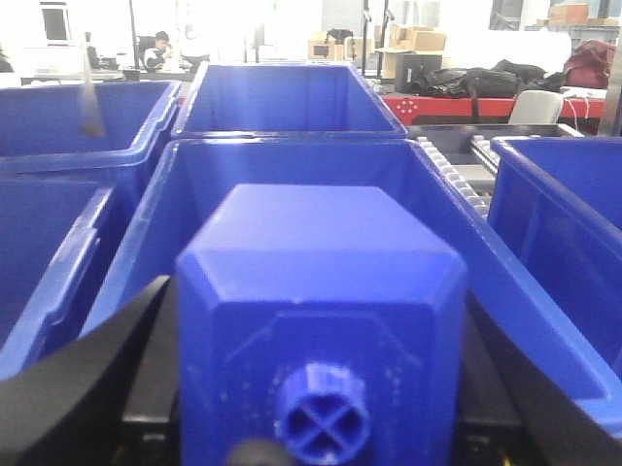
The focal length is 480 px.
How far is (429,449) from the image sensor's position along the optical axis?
0.238 ft

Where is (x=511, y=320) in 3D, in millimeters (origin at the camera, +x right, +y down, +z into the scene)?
(176, 91, 405)

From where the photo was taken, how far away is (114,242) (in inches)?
20.63

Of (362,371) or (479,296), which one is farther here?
(479,296)

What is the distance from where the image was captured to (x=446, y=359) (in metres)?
0.070

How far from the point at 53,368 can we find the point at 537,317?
1.224 feet

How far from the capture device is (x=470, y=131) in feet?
4.152

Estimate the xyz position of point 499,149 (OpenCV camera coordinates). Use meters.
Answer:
(0.280, -0.090, 0.684)

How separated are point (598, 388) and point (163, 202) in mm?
429

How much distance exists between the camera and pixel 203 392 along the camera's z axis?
7.0 cm

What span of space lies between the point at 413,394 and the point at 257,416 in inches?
0.90

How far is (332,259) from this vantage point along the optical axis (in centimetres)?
7.6

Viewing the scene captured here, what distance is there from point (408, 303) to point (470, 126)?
1319 millimetres

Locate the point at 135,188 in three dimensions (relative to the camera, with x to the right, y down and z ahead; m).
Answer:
(-0.199, -0.028, 0.576)

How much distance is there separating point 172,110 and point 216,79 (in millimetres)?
348

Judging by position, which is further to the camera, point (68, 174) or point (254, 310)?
point (68, 174)

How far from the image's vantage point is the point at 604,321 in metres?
0.493

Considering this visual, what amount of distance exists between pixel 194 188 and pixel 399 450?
0.639 meters

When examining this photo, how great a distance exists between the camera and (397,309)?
66 millimetres

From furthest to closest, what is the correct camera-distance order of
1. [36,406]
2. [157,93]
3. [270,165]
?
[157,93] > [270,165] > [36,406]

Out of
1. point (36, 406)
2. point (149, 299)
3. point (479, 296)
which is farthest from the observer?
point (479, 296)

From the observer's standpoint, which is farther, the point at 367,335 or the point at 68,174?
the point at 68,174

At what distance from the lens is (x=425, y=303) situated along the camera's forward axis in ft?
0.217
